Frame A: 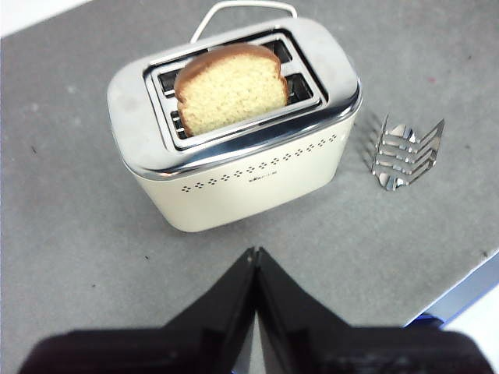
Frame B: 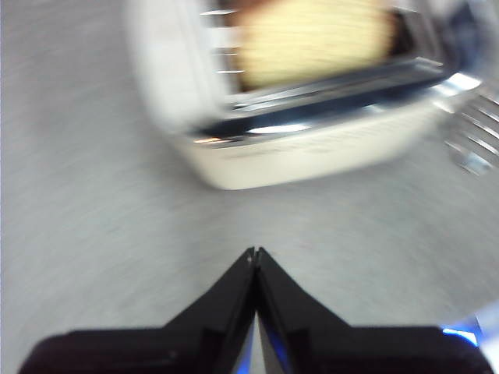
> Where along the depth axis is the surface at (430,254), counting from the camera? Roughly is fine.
39 centimeters.
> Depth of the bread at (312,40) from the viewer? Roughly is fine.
25 centimeters.
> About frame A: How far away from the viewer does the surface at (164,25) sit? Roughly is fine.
65 centimeters.
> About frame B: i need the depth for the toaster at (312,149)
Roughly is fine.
28 centimeters.
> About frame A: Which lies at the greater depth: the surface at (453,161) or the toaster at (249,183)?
The surface at (453,161).
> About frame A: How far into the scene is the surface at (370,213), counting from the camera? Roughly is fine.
48 centimeters.
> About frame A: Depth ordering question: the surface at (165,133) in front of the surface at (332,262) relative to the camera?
Yes.
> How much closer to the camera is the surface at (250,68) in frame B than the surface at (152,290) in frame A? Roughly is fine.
21 centimeters.
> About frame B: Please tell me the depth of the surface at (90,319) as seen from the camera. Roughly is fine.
39 centimeters.
